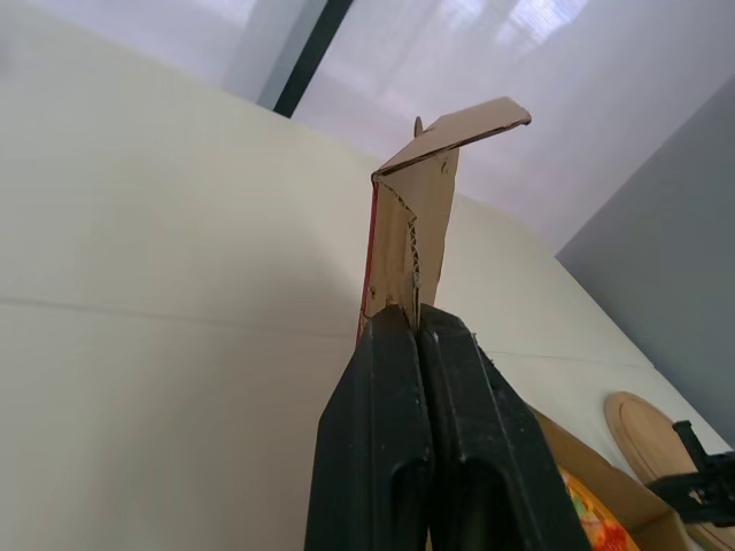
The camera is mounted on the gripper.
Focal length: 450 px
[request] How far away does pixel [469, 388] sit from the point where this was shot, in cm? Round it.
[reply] 6 cm
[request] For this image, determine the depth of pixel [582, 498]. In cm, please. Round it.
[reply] 30 cm
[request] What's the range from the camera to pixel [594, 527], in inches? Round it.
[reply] 11 in
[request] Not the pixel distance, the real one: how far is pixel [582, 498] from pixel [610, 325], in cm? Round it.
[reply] 55 cm
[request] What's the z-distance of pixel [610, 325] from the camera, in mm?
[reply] 773 mm
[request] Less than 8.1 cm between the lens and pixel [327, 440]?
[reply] Yes
